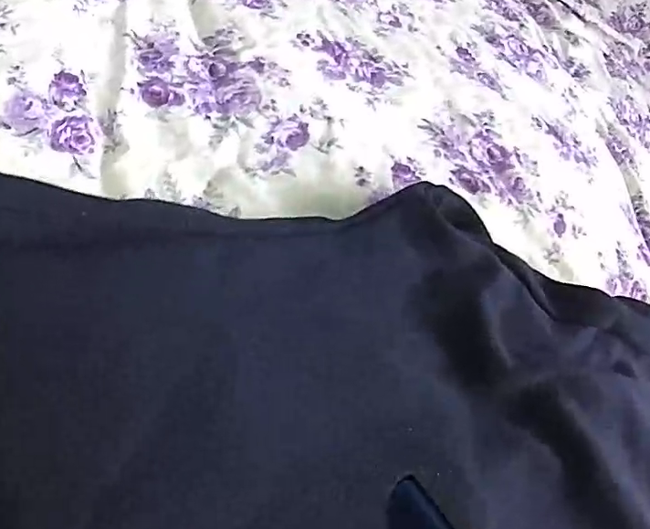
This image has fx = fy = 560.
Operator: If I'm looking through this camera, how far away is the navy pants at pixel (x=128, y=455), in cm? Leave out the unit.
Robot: 12.4
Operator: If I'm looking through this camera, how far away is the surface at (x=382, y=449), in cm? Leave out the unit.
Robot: 16.4
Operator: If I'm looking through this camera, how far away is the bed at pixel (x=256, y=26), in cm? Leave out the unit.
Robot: 28.4
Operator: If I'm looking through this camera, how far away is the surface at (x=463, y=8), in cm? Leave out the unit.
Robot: 41.4
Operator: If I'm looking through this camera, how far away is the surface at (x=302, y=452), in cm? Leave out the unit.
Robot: 15.1
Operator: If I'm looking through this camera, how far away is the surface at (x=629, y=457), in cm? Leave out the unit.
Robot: 20.2
